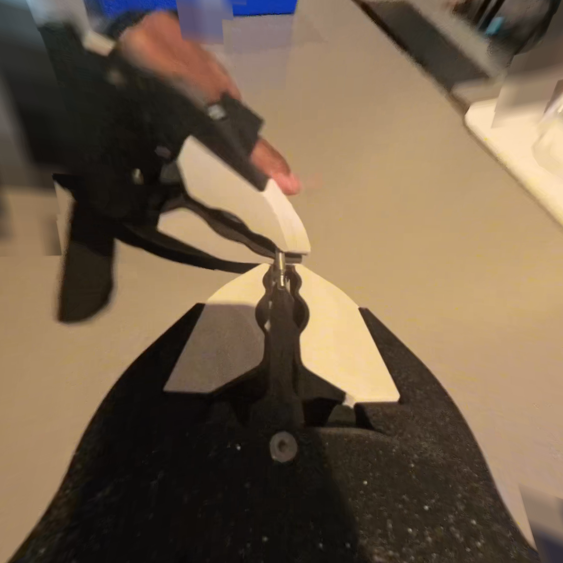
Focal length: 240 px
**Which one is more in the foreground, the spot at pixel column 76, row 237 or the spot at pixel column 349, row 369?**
the spot at pixel column 349, row 369

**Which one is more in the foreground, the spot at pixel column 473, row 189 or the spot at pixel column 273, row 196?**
the spot at pixel column 273, row 196

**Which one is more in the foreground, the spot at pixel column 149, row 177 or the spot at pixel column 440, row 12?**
the spot at pixel column 149, row 177

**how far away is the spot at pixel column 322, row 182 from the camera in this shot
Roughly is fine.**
about 9 inches

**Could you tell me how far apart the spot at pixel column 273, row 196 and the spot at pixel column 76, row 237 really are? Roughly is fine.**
about 7 inches

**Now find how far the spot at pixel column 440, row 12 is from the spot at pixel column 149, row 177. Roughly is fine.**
about 25 inches

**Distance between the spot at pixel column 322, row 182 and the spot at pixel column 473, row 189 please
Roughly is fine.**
about 6 inches

